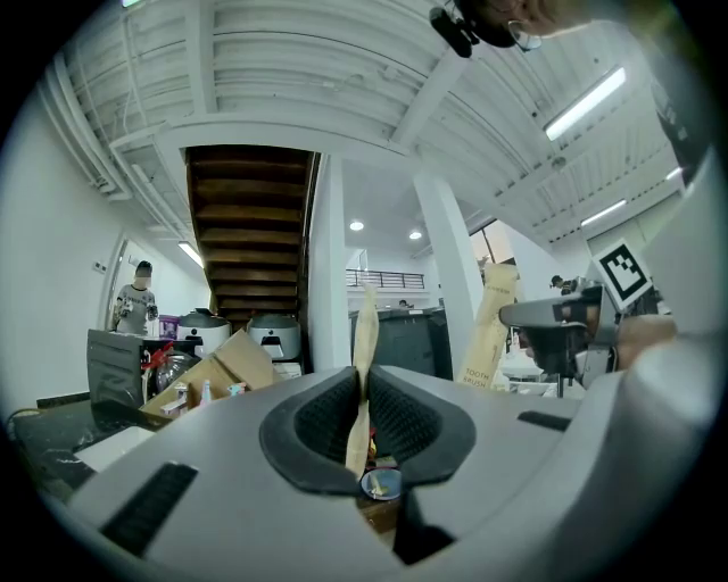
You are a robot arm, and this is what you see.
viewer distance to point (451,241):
117.8 centimeters
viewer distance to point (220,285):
200.3 centimeters
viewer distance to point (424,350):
110.7 centimeters
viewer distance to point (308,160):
136.7 centimeters
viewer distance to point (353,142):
117.8 centimeters
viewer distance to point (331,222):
106.7 centimeters
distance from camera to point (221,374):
44.4 centimeters
